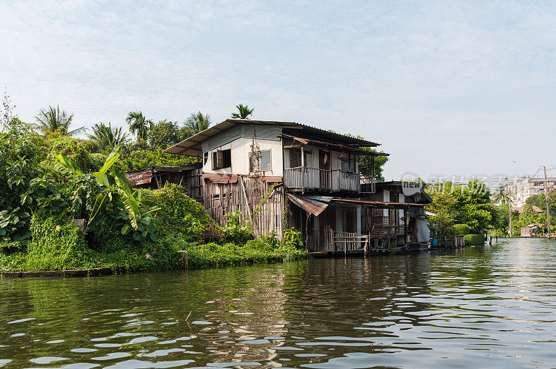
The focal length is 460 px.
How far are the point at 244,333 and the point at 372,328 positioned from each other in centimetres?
165

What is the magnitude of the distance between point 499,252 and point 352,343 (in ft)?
88.1

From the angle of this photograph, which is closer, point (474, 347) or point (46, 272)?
point (474, 347)

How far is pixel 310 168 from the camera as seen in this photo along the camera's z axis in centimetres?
2364

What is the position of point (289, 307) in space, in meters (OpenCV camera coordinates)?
(0.19, 2.04, 7.68)

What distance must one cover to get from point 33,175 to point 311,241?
13821 mm

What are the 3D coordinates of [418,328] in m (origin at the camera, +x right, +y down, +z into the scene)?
(1.81, 1.86, 5.94)

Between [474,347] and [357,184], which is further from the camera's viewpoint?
[357,184]

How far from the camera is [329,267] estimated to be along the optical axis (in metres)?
16.7

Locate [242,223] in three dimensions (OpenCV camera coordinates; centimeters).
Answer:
(-174, 194, 2284)

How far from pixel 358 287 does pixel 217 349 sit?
236 inches

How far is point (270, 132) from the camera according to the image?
80.3 ft

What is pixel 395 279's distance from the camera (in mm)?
12180

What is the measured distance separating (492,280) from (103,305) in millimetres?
9556

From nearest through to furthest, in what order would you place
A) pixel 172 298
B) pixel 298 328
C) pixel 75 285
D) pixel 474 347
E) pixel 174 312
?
1. pixel 474 347
2. pixel 298 328
3. pixel 174 312
4. pixel 172 298
5. pixel 75 285

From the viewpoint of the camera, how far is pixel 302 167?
2302 cm

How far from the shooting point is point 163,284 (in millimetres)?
11633

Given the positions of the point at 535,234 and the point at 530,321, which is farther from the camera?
the point at 535,234

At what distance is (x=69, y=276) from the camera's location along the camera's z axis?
14406mm

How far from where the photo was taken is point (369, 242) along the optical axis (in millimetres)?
24719

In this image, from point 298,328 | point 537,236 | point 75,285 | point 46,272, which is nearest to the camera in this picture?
point 298,328

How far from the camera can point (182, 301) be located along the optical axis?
8.50 metres

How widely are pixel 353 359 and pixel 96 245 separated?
13834mm
